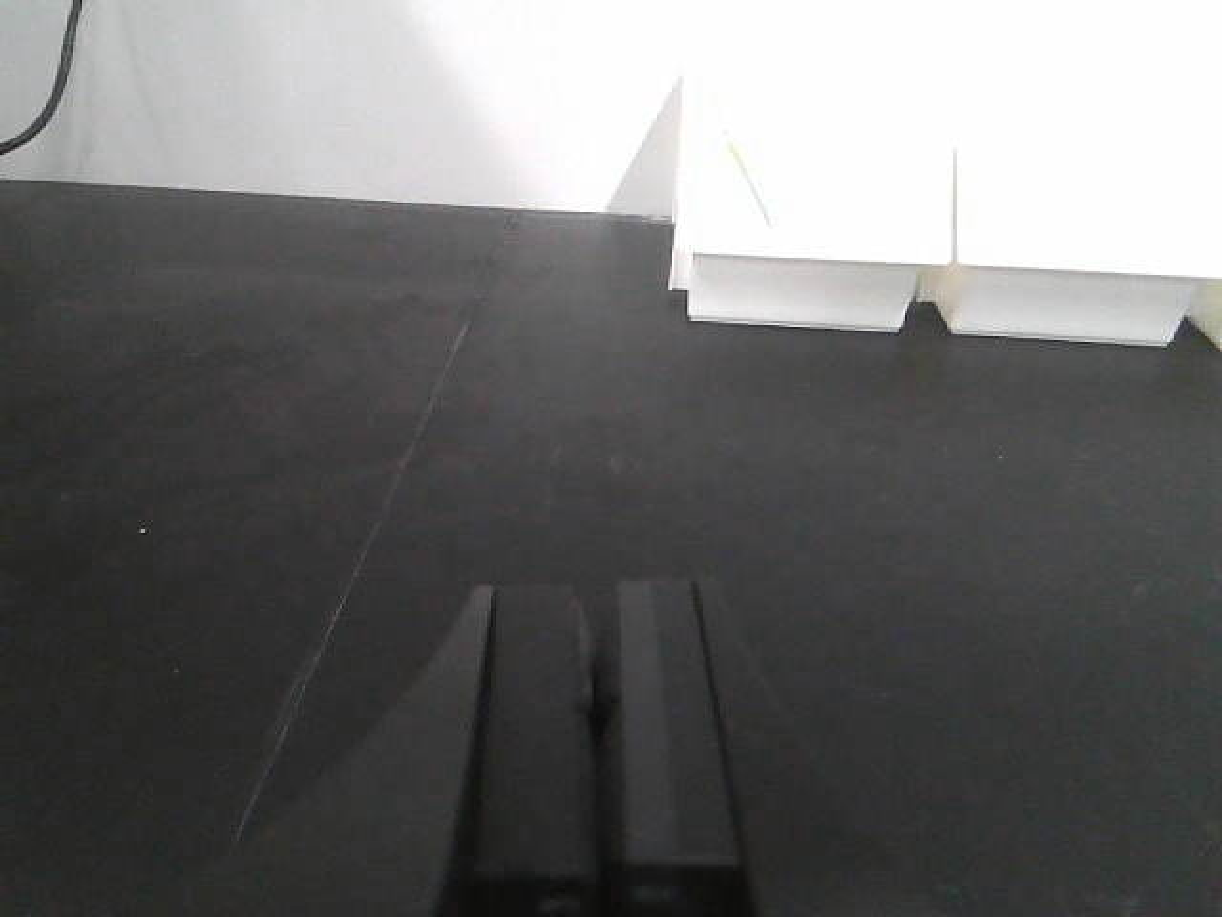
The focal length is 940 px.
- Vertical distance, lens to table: 25 cm
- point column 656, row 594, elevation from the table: 17 cm
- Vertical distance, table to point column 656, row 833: 18 cm
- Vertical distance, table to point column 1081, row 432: 0 cm
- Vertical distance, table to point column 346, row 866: 19 cm
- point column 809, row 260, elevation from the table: 5 cm
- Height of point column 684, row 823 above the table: 18 cm
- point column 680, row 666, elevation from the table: 18 cm
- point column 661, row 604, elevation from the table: 18 cm
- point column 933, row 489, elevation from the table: 0 cm
